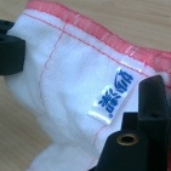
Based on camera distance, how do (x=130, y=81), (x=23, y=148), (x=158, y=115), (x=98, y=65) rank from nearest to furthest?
(x=158, y=115)
(x=130, y=81)
(x=98, y=65)
(x=23, y=148)

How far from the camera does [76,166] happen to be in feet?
0.715

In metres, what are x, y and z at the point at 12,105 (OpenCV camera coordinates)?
(-0.075, 0.022, 0.303)

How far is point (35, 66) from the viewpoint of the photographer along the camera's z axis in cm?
15.4

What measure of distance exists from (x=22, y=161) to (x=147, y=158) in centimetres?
20.2

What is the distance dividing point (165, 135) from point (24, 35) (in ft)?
0.352

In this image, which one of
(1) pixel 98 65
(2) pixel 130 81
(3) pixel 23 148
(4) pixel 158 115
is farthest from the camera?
(3) pixel 23 148

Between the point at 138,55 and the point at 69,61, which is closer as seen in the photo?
the point at 138,55

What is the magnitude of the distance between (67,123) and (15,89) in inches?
1.72

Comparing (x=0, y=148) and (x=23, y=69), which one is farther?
(x=0, y=148)

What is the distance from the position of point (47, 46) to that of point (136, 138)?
0.303 feet

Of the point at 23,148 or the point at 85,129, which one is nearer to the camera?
the point at 85,129

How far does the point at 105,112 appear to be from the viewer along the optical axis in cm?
11.7

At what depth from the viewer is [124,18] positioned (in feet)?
1.108

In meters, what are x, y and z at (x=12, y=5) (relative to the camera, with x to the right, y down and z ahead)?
(-0.119, -0.135, 0.481)

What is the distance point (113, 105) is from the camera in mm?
113

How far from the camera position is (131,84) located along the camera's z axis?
107mm

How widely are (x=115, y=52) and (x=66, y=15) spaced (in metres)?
0.038

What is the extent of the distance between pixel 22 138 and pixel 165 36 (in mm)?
182

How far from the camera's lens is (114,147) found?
0.220 feet

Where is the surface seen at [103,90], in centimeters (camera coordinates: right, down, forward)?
(0.9, 0.2, 12.9)

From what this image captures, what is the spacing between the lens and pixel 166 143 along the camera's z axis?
7.2cm

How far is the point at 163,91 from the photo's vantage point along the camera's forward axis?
0.279 feet
